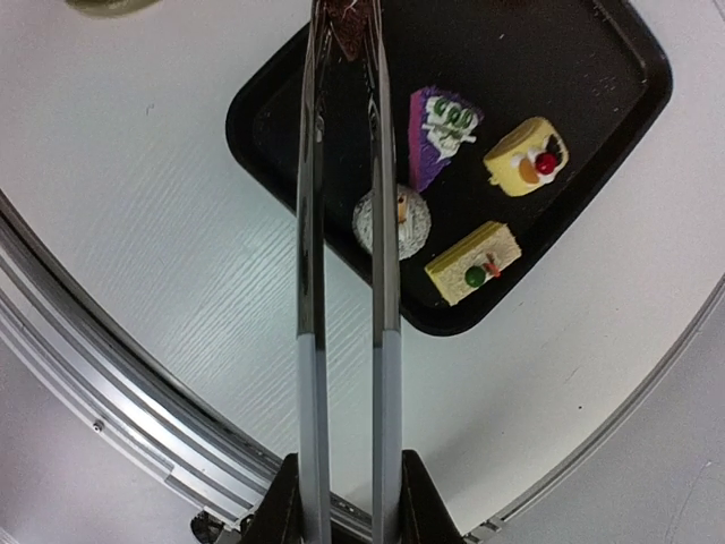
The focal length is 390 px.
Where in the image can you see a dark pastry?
[343,25]

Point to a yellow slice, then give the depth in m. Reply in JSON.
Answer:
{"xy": [472, 263], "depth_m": 0.262}

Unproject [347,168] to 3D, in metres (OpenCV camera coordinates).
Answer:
(-0.005, -0.076, 0.277)

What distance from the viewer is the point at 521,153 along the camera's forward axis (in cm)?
23.4

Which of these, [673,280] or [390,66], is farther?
[673,280]

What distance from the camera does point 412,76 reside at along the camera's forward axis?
10.34 inches

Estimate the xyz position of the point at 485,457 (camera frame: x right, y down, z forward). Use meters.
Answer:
(0.131, 0.184, 0.345)

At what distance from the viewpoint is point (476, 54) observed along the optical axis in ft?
0.85

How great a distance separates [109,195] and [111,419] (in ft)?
0.69

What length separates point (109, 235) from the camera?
0.28 m

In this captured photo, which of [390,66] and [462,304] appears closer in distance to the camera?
[390,66]

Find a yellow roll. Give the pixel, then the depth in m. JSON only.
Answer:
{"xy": [527, 153], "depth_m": 0.232}

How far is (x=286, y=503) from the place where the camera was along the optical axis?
2.69 inches

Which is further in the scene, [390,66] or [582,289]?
[582,289]

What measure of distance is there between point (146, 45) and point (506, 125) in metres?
0.29

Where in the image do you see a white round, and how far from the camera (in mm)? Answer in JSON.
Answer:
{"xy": [414, 227], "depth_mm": 257}

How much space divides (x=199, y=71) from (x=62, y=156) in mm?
144

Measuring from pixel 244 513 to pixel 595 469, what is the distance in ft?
1.32

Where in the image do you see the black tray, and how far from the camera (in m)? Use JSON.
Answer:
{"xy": [555, 62], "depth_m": 0.262}

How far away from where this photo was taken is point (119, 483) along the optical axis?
0.33 meters

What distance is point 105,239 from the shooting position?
0.917 ft

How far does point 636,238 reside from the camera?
30.0cm

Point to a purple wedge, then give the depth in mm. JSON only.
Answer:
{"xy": [436, 130], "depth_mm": 239}
